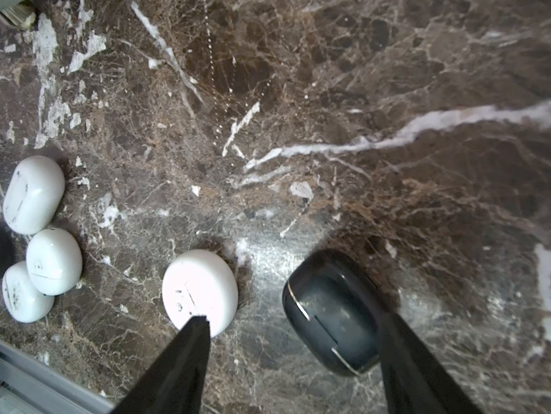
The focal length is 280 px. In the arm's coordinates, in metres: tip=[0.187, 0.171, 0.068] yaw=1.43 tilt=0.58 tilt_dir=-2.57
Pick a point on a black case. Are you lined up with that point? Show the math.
Black case: at (335, 312)
Where the gripper would land: (326, 284)
Offset right in the image ≈ 0.005 m
Offset up in the image ≈ -0.011 m
Image right, in the arm's axes = (cos(yaw), sin(yaw)) = (cos(1.43), sin(1.43)) = (0.140, 0.990)
Image up, in the arm's axes = (-sin(yaw), cos(yaw)) = (-0.990, 0.140)
Move = offset right × image right + offset up × image up = 0.005 × (0.140, 0.990) + (-0.011) × (-0.990, 0.140) = (0.012, 0.003) m
Goal = tip + move = (0.187, 0.171) + (0.012, 0.003) = (0.199, 0.174) m
Length of the move = √(0.012² + 0.003²) = 0.012 m
Lined up (within 0.02 m)? 0.012 < 0.02, so yes
